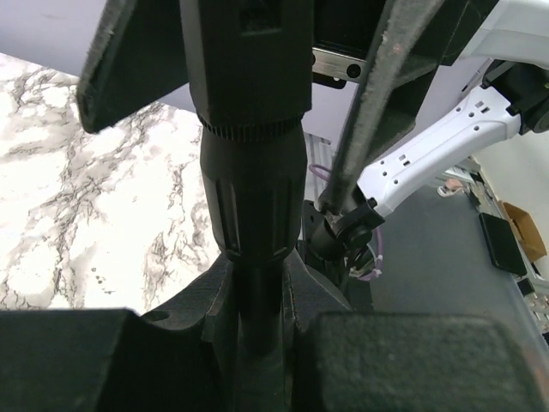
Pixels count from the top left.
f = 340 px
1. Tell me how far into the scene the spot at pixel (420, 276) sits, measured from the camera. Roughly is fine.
0.62 m
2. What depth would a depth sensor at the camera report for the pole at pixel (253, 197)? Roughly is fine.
0.08 m
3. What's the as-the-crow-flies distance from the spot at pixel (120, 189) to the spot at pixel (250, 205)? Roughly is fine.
0.47 m
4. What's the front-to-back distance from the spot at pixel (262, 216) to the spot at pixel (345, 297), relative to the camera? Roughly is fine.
0.44 m
